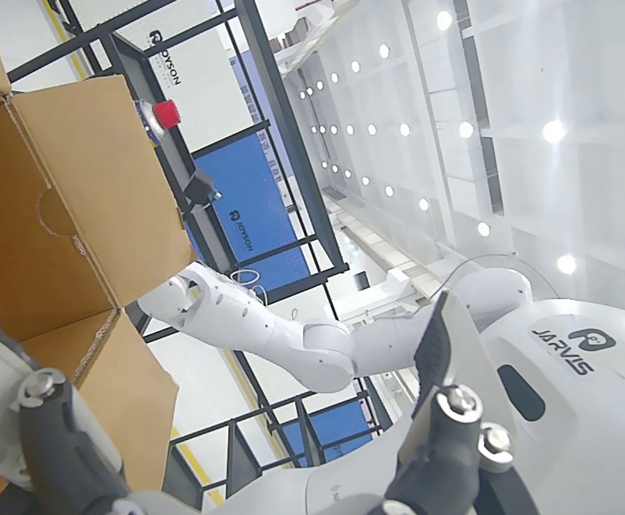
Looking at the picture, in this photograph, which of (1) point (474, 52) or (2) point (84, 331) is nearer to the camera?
(2) point (84, 331)

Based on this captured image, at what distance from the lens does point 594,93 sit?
4.217m

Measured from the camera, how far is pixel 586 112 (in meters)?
4.328

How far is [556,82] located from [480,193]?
155.8 centimetres

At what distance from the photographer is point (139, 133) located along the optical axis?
16.10 inches

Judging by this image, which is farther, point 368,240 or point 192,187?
point 368,240

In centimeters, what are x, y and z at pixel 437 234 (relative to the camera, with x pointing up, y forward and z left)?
(36.1, 645.4, -202.6)

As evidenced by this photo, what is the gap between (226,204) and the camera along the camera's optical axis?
309.3 cm

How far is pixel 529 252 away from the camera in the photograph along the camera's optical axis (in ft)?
17.449

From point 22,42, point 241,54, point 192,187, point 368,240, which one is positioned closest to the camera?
point 192,187

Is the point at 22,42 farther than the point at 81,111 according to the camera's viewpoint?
Yes

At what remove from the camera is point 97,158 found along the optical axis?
1.204 feet

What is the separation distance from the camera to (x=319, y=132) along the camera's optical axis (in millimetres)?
6752

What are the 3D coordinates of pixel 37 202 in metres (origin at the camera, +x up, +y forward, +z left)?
(0.056, 0.330, 0.266)

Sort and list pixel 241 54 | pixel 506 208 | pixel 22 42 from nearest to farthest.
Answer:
1. pixel 22 42
2. pixel 241 54
3. pixel 506 208

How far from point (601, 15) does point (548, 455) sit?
508.0cm

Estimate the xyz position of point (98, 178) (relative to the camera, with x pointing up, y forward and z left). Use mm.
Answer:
(84, 367, 223)

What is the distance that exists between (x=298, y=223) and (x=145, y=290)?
307.1 cm

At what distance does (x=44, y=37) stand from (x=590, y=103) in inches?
199.04

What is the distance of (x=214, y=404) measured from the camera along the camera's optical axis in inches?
107.53

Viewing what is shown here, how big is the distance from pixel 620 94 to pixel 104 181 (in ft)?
16.899

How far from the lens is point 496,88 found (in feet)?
16.046

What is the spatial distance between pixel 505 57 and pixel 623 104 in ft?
4.375
